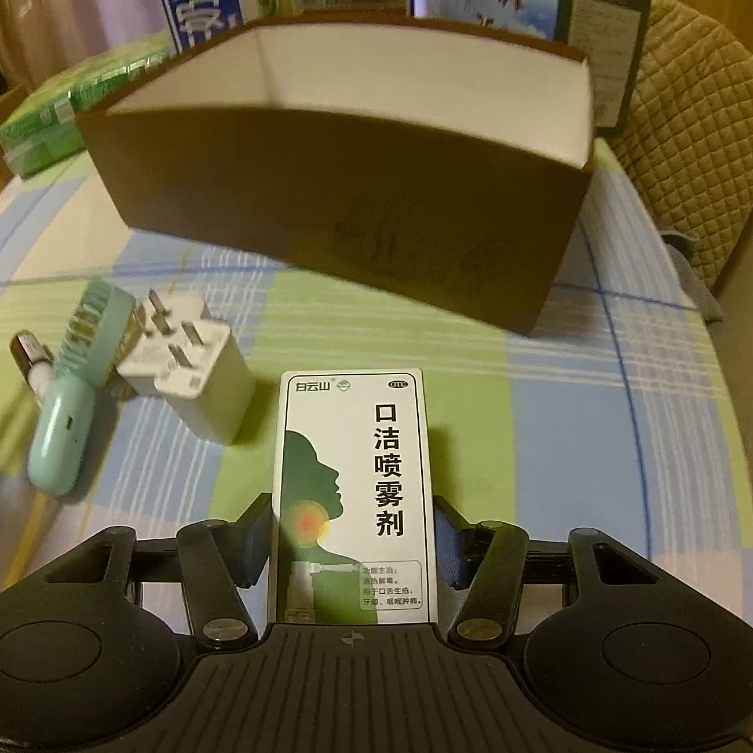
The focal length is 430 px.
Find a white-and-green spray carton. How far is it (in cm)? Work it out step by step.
Position in the image: (353, 499)
Endpoints: (272, 498), (431, 496)
Size in pixels = √((431 − 272)² + (498 − 496)²) = 159 px
Real size ≈ 4.9 cm
Distance = focal length × real size ÷ size in pixels = 430 × 4.9 ÷ 159 = 13.3 cm
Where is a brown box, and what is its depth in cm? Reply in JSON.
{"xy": [353, 192], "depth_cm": 20.4}
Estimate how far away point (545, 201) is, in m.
0.158
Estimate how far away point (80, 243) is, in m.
0.326
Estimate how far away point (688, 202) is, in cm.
49.5
